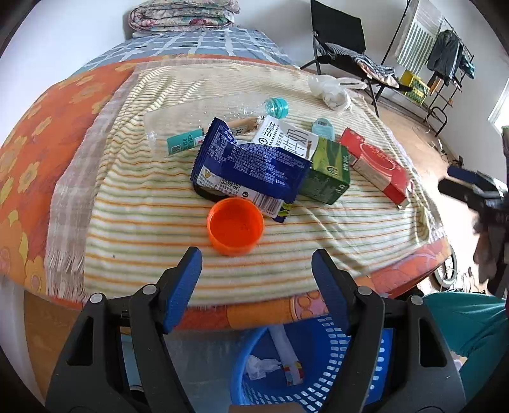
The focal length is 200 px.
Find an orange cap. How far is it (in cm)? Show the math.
Location: (235, 229)
Opposite edges: (207, 232), (264, 220)
Size in pixels = √((264 - 207)² + (232 - 220)²) = 58 px
Physical size ≈ 4.8 cm
Depth = focal length × physical size / size in pixels = 200 × 4.8 / 58 = 16.6 cm
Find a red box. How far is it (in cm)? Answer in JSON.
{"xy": [375, 165], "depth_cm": 24.6}
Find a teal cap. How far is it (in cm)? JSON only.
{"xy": [276, 106], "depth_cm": 24.3}
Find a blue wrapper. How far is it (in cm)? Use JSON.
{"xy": [251, 165], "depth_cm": 16.4}
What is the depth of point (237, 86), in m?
0.32
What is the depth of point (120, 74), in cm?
33.8
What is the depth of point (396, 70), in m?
1.32
